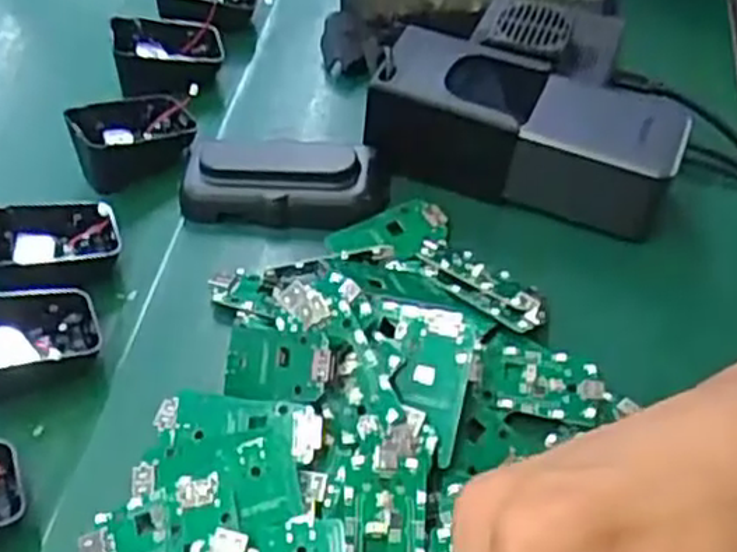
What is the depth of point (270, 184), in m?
0.461
